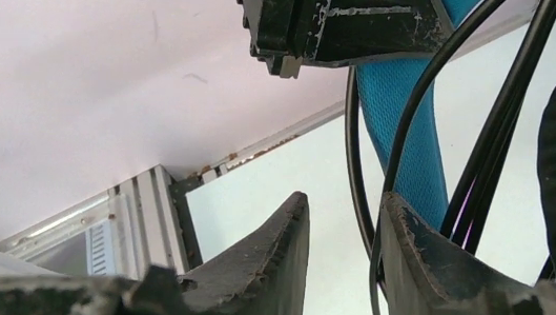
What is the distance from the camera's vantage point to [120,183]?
0.748 m

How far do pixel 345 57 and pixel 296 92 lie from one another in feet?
1.802

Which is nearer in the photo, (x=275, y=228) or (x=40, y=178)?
(x=275, y=228)

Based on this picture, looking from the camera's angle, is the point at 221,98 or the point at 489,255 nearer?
the point at 489,255

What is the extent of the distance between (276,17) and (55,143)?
602 mm

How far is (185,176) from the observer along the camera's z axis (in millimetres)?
780

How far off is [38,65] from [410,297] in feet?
2.026

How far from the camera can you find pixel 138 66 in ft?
2.051

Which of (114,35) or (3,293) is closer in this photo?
(3,293)

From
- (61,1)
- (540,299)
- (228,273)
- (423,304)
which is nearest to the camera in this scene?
(540,299)

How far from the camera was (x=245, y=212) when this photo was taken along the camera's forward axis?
0.635 m

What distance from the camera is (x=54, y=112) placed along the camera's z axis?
63.6cm

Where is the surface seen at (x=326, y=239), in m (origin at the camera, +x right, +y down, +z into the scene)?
(0.062, 0.102, 0.565)

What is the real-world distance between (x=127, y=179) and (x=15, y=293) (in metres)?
0.743

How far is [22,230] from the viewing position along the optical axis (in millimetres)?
754

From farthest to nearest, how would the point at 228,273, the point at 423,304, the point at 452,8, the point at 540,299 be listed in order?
the point at 452,8
the point at 228,273
the point at 423,304
the point at 540,299

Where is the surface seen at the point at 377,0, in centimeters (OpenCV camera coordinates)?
(4.0, -6.3, 17.6)

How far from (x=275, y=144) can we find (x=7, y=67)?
0.361 metres

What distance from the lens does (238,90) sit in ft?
2.279

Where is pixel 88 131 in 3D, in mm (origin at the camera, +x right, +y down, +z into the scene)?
(-258, -37, 671)

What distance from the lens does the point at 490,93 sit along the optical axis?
0.616 m

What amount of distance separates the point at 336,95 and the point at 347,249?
301 mm

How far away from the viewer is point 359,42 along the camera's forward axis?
0.183m
